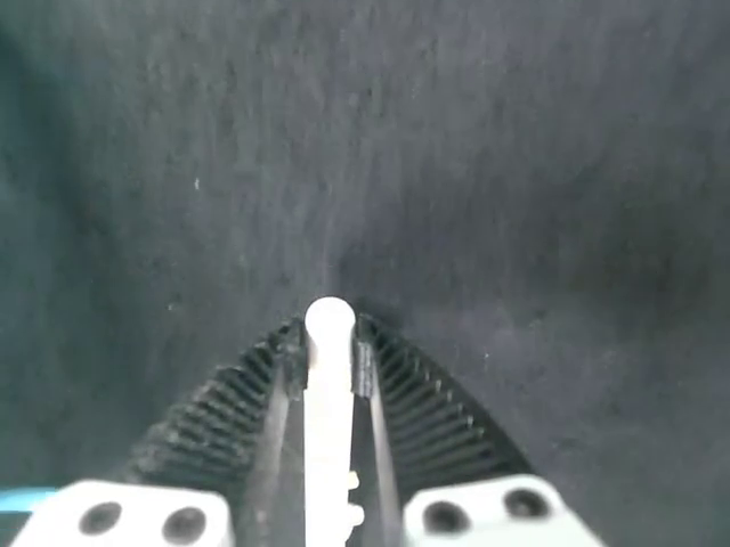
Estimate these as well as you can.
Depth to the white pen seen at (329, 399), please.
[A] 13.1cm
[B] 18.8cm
[A]
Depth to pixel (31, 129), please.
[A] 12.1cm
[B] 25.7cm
[A]
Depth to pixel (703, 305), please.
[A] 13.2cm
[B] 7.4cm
[A]
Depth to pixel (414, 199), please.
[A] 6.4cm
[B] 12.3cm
[B]
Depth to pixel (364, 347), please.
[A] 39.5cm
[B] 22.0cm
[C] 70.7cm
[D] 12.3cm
[D]
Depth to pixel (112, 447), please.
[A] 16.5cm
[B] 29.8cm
[A]
